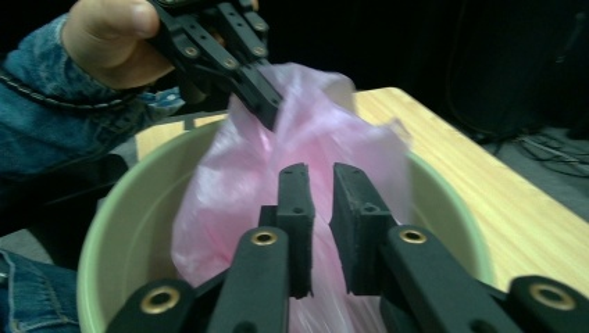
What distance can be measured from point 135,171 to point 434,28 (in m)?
1.641

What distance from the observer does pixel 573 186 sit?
148.6 cm

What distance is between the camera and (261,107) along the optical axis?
0.172 m

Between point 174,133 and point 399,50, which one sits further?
point 399,50

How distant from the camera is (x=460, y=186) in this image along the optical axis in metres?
0.490

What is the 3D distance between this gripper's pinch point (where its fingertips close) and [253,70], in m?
0.097

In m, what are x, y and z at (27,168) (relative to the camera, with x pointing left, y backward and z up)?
(0.257, -0.289, -0.002)

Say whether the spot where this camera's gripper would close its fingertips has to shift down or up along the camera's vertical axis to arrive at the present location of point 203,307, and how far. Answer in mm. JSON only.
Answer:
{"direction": "down", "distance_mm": 21}

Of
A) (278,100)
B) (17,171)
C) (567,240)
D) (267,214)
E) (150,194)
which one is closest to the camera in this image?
(267,214)

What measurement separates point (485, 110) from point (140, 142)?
1635 millimetres

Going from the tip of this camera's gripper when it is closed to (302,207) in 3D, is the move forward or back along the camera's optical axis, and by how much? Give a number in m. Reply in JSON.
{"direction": "back", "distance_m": 0.034}

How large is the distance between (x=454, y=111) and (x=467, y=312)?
1.815 metres

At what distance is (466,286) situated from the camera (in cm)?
5.3

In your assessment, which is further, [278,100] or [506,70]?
[506,70]

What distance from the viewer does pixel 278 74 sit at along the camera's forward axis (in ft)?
0.570

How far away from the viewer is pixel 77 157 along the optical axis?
0.300 m

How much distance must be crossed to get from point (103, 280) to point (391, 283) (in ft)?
0.458

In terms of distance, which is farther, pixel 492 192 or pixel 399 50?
pixel 399 50

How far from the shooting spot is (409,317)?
0.200 feet

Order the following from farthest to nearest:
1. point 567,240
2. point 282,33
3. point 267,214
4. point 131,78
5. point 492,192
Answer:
point 282,33 → point 492,192 → point 567,240 → point 131,78 → point 267,214

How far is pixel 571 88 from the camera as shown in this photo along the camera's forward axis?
1607 millimetres

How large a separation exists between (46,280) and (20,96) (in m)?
0.169

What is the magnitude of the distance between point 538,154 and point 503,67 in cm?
60.5

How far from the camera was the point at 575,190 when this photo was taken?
4.806ft

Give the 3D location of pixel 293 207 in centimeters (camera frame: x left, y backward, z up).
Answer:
(0.0, -7.8, -1.1)

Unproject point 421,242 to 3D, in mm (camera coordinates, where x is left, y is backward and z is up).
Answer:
(-28, -66, -17)

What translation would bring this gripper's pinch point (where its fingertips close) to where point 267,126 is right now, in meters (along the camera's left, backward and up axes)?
(0.024, -0.063, 0.029)
